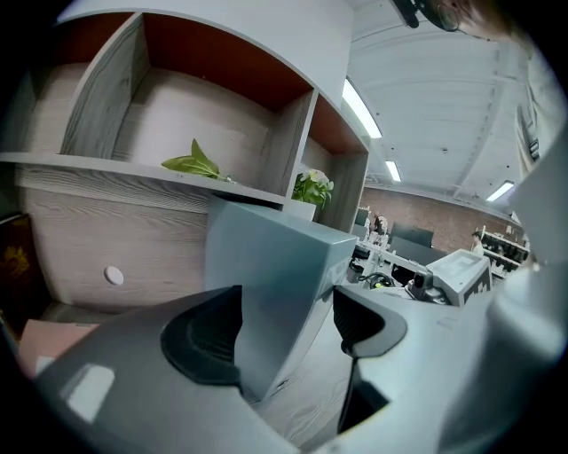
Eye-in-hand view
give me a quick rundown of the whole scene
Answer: A wrist or hand-held camera looks past two dark gripper fingers at a pale grey-blue box-like object beside a wood-grain shelving unit. There's some greenery on the shelves. Behind that is an office-like room with cluttered desks, a brick-look wall and ceiling lights.
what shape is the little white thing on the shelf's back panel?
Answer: It's round, like a small disc.
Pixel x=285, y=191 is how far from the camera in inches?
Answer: 7.9
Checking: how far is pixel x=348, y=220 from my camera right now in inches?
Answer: 14.6
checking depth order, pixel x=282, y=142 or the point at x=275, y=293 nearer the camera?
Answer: point at x=275, y=293
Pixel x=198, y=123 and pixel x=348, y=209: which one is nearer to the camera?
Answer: pixel x=198, y=123
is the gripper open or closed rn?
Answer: It's open, with the fingers apart on either side of a pale grey-blue object.
